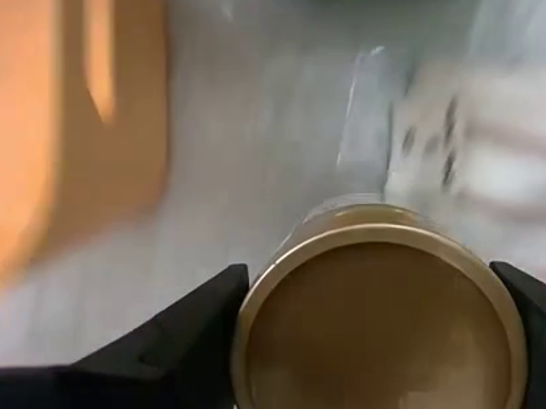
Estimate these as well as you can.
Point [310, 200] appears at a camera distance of 8.7 inches.
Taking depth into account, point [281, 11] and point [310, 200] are 3.8 inches apart.
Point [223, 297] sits 3.4 inches from the camera.
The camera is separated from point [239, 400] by 3.2 inches.
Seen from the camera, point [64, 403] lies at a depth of 1.6 inches.
